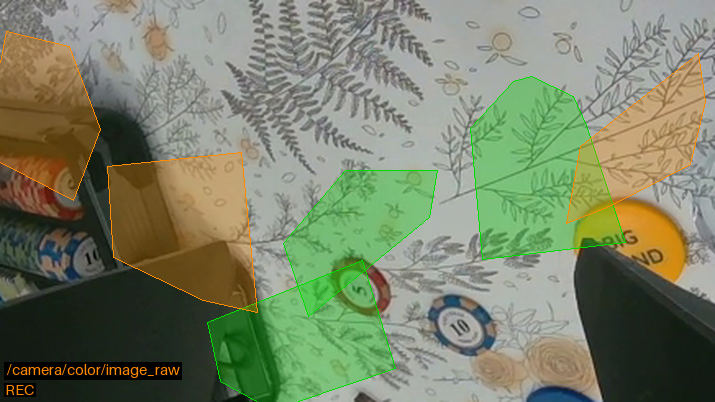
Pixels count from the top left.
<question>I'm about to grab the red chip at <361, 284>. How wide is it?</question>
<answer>Around 40 mm, I'd say.</answer>
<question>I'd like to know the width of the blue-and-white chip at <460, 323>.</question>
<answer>I'd put it at 40 mm.</answer>
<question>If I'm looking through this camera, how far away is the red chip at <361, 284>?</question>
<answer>Around 380 mm.</answer>
